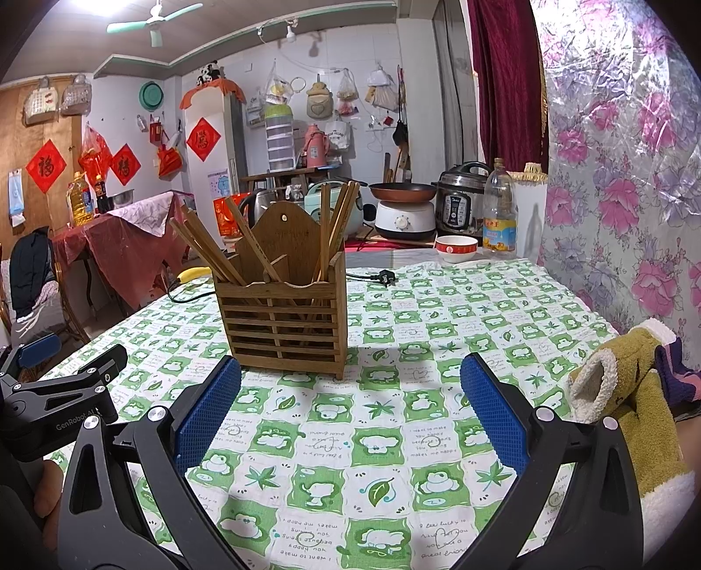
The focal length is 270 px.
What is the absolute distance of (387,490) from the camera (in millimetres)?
159

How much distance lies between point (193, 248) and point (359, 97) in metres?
2.449

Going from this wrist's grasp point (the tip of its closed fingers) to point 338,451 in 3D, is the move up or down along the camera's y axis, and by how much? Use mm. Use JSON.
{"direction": "down", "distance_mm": 112}

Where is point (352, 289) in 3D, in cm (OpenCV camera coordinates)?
(0.4, 1.8, 55.4)

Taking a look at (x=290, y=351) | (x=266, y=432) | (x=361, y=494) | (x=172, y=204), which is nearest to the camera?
(x=361, y=494)

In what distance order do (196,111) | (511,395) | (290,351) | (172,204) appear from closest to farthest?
(511,395)
(290,351)
(172,204)
(196,111)

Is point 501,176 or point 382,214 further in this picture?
point 382,214

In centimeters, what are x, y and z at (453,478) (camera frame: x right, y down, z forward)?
(8.1, 15.6, 15.9)

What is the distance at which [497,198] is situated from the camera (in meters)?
0.675

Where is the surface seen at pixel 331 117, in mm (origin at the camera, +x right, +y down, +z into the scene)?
(-181, -1501, 2161)

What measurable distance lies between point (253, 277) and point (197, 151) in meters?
2.565

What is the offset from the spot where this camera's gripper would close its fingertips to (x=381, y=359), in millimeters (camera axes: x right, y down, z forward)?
(37, 62, 197)

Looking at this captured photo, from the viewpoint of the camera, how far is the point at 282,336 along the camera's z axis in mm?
290

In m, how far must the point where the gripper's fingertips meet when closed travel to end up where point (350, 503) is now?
0.131

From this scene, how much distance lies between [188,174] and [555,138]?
3.184 m

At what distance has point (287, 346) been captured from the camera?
29.5 centimetres

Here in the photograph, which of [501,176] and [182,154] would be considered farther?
[182,154]

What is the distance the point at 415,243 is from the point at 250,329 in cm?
73.1

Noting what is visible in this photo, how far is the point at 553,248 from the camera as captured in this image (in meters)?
0.570

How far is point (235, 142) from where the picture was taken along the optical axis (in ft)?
7.209

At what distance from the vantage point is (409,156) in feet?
6.914

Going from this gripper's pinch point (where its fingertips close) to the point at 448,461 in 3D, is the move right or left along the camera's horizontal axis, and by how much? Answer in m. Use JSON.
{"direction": "right", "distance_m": 0.080}

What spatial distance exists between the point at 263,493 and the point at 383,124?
8.451 ft

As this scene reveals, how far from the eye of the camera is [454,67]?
1712 mm

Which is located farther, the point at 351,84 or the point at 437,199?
the point at 351,84

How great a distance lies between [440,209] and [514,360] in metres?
0.734

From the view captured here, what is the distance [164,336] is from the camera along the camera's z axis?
1.267ft
